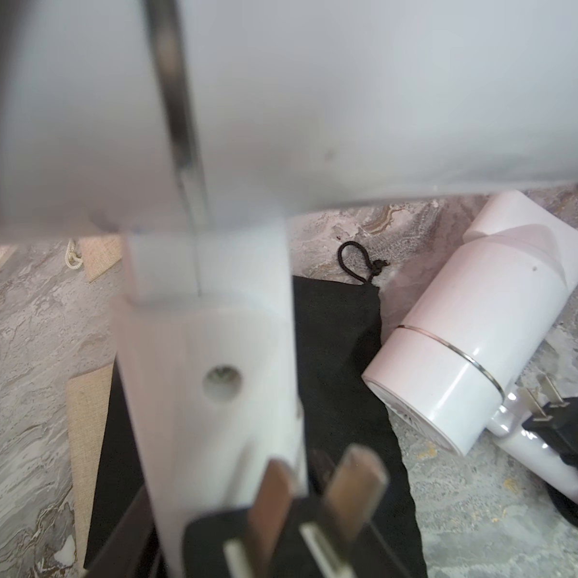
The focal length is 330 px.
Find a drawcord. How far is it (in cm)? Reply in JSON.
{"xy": [374, 266], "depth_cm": 27.7}
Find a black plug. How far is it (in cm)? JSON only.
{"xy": [560, 422], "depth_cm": 15.7}
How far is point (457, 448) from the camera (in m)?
0.172
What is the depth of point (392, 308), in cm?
26.2
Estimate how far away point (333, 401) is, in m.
0.228
